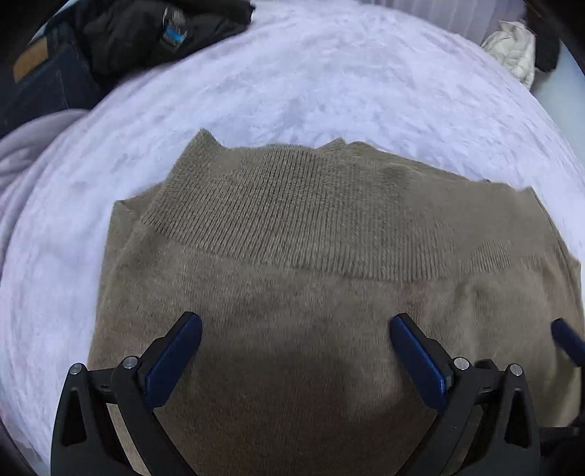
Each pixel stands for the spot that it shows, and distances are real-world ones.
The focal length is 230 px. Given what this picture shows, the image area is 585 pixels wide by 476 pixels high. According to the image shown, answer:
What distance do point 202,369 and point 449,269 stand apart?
0.14 m

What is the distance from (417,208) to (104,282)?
19.9 cm

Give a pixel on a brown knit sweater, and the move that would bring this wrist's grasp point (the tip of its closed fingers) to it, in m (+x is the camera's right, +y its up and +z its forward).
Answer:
[300,278], offset (0.003, 0.021, -0.023)

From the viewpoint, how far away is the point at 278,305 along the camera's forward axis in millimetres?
104

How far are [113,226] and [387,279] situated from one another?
0.568 ft

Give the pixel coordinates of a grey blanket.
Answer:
(21,154)

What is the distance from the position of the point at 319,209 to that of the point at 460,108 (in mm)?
255

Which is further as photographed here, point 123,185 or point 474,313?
point 123,185

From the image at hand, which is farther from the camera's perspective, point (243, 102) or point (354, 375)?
point (243, 102)

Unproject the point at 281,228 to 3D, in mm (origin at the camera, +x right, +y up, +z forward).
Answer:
(-6, 11, 114)

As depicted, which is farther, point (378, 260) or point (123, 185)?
point (123, 185)

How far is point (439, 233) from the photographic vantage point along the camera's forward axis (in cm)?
11.5

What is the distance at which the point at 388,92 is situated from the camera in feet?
0.58

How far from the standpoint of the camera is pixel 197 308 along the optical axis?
0.334 feet

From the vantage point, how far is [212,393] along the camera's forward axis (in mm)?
88

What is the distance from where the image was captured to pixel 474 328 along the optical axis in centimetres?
9.7

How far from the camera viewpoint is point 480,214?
12.2 centimetres

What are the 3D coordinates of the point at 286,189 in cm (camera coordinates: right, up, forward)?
(-0.4, 3.3, 12.1)

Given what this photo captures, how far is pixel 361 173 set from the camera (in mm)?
127
